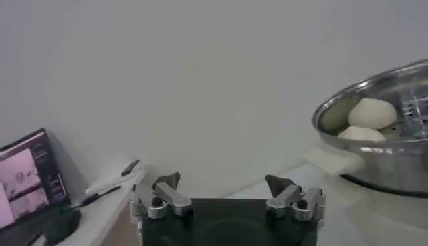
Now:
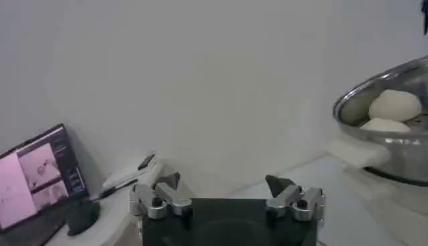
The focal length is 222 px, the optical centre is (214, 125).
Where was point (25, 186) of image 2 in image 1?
[3, 194]
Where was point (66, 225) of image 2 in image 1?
[42, 235]
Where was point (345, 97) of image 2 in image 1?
[325, 105]
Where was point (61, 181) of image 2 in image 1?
[41, 188]
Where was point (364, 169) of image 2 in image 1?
[340, 176]
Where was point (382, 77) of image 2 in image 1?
[359, 85]
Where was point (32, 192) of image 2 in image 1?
[10, 200]
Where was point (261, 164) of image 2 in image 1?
[246, 169]
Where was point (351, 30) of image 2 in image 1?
[333, 39]
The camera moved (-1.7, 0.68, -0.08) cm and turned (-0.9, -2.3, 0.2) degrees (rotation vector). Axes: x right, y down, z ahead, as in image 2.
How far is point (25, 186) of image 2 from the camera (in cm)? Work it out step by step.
Match in image 1: (3, 194)
Lens distortion: small
Corrected for the turn = (3, 194) rotated by (0.9, 2.3, -0.2) degrees = (20, 188)
Parallax in x = 20 - 25 = -5 px, too small to triangulate
Depth: about 75.3 cm
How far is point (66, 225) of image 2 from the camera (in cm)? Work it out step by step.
Match in image 1: (42, 235)
Lens distortion: small
Corrected for the turn = (42, 235) rotated by (0.9, 2.3, -0.2) degrees = (57, 228)
Parallax in x = 57 - 66 = -9 px, too small to triangulate
Depth: about 56.5 cm
